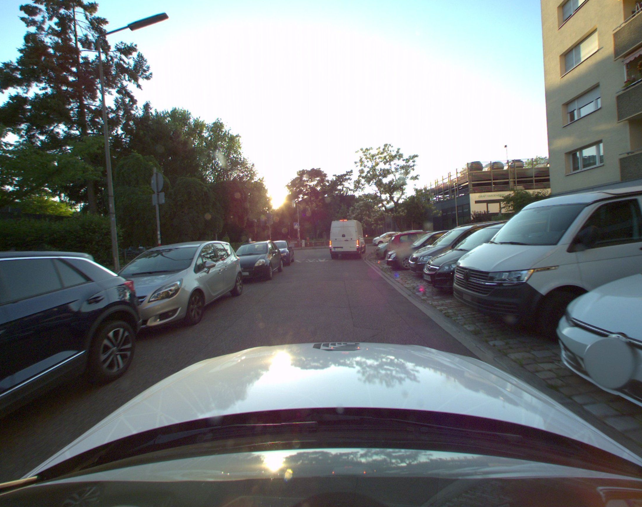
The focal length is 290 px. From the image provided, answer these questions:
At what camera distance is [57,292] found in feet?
9.62

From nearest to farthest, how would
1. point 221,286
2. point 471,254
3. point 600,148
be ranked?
point 471,254 → point 221,286 → point 600,148

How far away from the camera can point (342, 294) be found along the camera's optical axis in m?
7.86

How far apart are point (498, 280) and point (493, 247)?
0.88 metres

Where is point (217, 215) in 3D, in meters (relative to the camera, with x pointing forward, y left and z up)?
(17.86, 6.38, 2.34)

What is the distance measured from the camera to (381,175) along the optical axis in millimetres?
33963

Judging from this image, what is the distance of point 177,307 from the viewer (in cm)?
508

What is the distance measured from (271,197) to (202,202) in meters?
29.3

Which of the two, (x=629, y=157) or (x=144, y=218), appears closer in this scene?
(x=629, y=157)

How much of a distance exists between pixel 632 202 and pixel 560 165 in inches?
642

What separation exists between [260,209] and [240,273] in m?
34.6

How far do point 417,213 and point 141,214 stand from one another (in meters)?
39.7

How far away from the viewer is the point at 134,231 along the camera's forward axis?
51.2 feet

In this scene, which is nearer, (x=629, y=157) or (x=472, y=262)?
(x=472, y=262)

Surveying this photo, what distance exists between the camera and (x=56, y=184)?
31.9ft

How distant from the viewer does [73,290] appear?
3.10 m

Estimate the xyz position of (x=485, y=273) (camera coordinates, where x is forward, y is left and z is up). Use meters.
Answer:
(4.17, -2.45, -0.29)

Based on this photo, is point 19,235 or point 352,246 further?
point 352,246

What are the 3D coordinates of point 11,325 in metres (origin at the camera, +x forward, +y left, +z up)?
(2.42, 2.46, -0.56)

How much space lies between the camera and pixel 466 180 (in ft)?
123

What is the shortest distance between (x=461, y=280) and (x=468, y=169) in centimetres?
3710

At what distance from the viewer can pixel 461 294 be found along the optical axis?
15.4 ft

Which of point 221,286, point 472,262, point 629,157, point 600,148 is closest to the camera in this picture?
point 472,262
